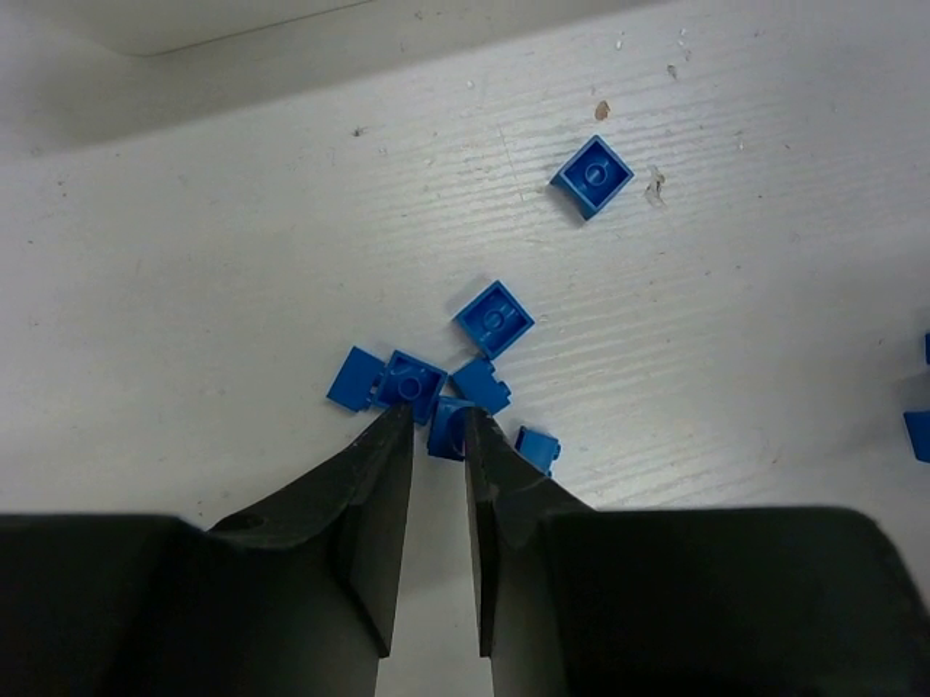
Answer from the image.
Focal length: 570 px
> Which horizontal direction in the frame leads the small blue brick at pixel (359, 373) to the small blue lego at pixel (596, 174)?
right
> Which vertical direction in the frame gets the small blue brick at pixel (359, 373) over to the small blue lego at pixel (596, 174)?
up
> if the fingers only open to 36 mm, is the small blue lego at pixel (596, 174) too wide for them? Return a boolean.
false
